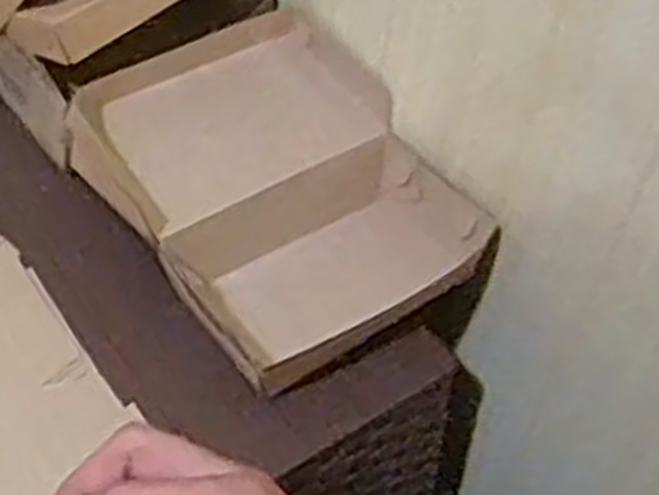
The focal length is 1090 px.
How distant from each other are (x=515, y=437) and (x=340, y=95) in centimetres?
26.7

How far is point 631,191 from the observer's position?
587mm

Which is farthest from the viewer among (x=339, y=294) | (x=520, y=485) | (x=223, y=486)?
(x=520, y=485)

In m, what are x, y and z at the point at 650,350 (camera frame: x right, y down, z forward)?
(0.181, 0.058, 0.625)

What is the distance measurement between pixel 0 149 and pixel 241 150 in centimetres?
17.8

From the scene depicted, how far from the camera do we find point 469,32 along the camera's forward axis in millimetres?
641

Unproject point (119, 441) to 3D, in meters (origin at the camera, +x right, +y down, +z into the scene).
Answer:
(-0.080, 0.074, 0.412)

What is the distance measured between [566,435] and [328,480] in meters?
0.17

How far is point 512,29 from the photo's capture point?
0.61 meters

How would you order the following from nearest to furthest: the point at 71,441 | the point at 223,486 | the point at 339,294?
the point at 223,486 → the point at 71,441 → the point at 339,294

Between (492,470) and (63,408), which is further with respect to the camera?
(492,470)

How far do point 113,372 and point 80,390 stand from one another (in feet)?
0.08

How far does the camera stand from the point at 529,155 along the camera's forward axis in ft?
2.10

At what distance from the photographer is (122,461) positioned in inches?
16.13

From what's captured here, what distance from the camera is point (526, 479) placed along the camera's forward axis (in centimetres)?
77.8

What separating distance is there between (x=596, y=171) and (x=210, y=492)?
12.59 inches

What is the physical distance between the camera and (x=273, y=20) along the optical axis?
2.524ft

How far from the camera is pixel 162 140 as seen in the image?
2.297ft

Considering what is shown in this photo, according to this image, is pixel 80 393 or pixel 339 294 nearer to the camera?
pixel 80 393

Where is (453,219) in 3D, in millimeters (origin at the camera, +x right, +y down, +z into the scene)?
(79, -18, 703)

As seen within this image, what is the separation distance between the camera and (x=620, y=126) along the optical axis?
1.881 feet

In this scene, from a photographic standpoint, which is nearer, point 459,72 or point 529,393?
point 459,72

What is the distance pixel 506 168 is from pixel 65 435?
11.96 inches
